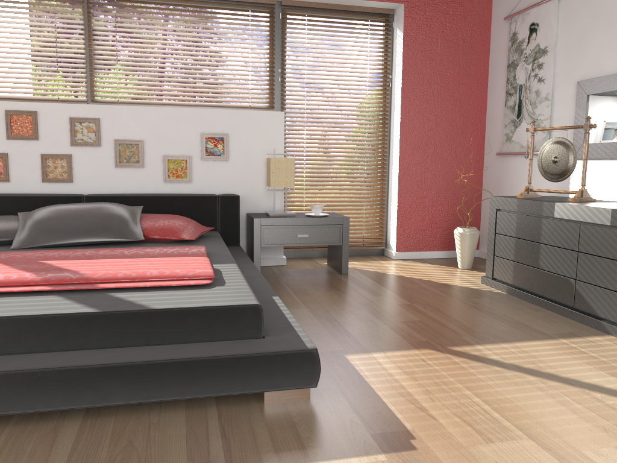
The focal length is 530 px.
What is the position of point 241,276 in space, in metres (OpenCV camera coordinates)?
(-0.29, 0.20, 2.35)

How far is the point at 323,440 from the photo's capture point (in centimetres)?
157

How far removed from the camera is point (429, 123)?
452 centimetres

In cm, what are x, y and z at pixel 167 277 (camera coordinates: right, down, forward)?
(-57, 19, 215)

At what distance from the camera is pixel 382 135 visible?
4621 mm

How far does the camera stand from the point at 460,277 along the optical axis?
3.88 meters

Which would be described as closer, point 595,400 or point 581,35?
point 595,400

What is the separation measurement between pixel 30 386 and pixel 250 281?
1.33 m

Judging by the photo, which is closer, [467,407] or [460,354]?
[467,407]

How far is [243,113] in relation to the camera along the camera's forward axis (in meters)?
4.04

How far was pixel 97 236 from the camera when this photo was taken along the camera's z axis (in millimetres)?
3105

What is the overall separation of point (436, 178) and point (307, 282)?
166 cm

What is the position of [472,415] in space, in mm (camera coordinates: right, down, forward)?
(534, 598, 1737)

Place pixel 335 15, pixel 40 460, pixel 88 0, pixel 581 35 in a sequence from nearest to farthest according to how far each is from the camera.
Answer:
pixel 40 460
pixel 581 35
pixel 88 0
pixel 335 15

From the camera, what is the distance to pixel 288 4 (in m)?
4.27

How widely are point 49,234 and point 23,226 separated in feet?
0.69

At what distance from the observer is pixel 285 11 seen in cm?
434

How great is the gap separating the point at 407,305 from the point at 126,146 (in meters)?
2.30

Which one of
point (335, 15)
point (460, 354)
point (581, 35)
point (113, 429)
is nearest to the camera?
point (113, 429)

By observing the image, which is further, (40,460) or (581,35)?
(581,35)

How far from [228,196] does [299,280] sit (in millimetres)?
819

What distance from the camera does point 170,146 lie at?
155 inches

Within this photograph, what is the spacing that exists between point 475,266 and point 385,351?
7.33 ft
